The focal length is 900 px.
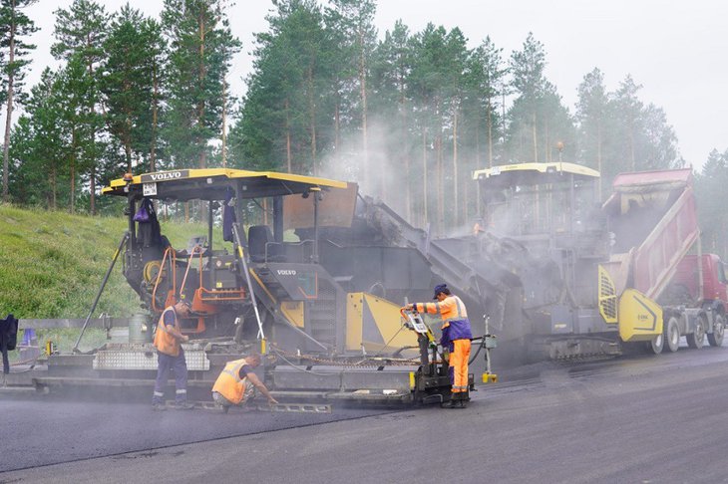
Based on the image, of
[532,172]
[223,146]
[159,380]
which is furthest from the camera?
[223,146]

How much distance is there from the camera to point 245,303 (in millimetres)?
11461

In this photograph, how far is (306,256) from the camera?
12.1 meters

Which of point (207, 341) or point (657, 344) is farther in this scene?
point (657, 344)

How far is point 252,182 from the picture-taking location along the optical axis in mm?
11523

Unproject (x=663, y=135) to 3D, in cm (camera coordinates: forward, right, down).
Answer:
(6975, 2315, -820)

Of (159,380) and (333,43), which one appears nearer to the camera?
(159,380)

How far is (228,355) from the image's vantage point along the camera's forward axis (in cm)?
1100

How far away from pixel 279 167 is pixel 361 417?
34552mm

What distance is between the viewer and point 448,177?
172ft

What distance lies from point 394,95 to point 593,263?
1144 inches

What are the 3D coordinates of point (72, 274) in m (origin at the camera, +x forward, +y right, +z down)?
(29.80, -9.63, 1.07)

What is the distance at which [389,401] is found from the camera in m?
10.2

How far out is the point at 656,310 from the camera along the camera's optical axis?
60.6ft

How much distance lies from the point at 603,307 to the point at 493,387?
5.30 metres

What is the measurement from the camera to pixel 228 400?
10.5m

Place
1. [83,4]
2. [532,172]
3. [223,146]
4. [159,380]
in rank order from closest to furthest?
1. [159,380]
2. [532,172]
3. [223,146]
4. [83,4]

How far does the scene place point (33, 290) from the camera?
27.1 m

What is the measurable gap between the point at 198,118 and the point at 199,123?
16.1 inches

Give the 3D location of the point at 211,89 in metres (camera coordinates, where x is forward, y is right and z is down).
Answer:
(41.78, -7.04, -7.08)

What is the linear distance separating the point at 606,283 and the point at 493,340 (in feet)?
23.9

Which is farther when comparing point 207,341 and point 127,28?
point 127,28

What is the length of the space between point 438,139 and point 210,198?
36.8m
